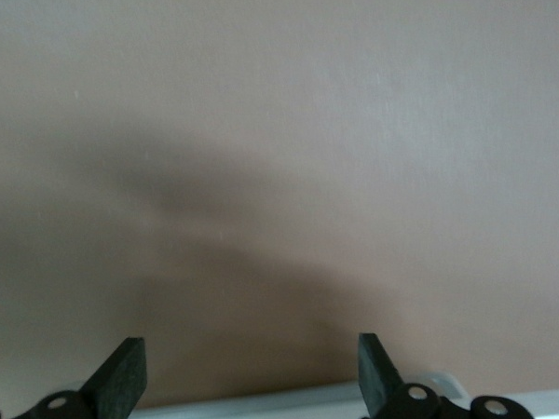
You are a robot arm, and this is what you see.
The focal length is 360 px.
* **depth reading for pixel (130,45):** 239 mm
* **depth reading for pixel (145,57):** 240 mm
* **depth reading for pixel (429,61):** 235 mm
